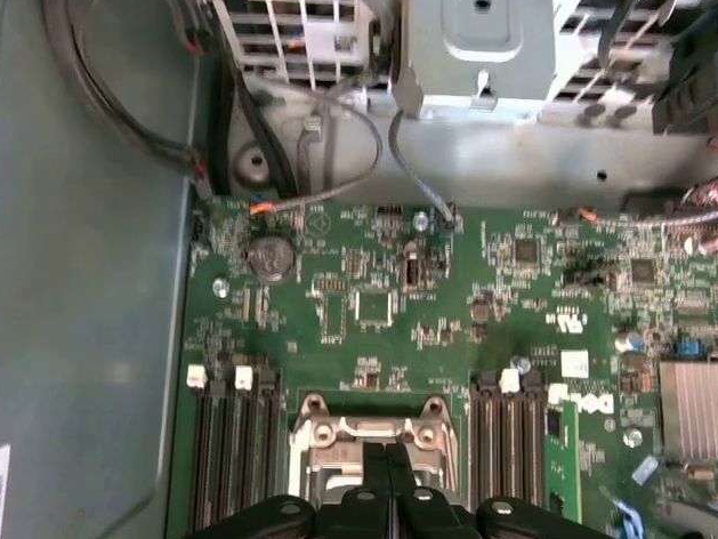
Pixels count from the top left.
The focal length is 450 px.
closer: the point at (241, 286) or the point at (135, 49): The point at (135, 49).
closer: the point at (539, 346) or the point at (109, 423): The point at (109, 423).
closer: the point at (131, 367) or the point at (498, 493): The point at (131, 367).
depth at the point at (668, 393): 20.5 cm.
